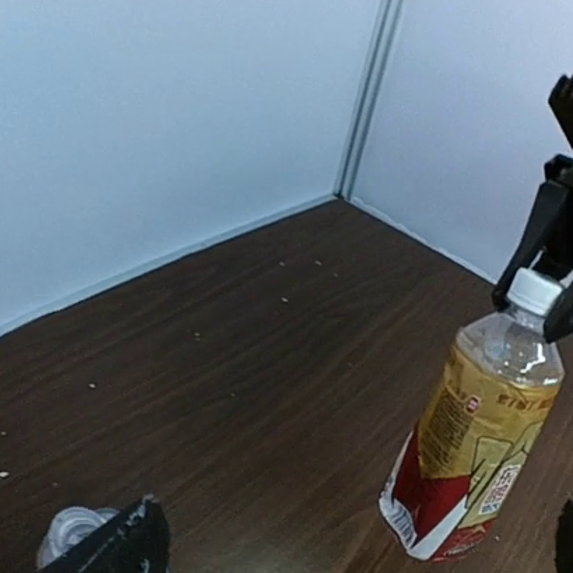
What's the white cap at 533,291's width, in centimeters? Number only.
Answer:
2.4
